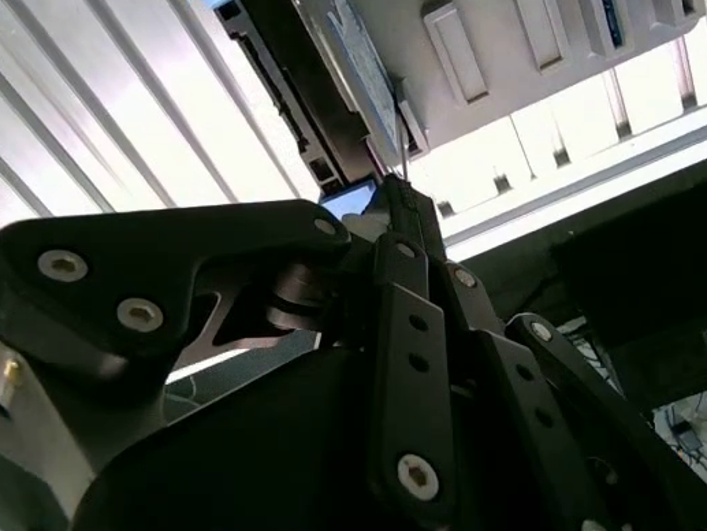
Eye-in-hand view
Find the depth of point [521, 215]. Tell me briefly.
Somewhere near 0.360 m.

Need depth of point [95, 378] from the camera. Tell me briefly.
Close to 0.071 m.

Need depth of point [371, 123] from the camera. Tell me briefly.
0.176 m from the camera.

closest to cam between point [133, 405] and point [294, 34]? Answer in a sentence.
The nearer one is point [133, 405].

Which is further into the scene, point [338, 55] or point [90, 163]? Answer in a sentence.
The more distant is point [90, 163].

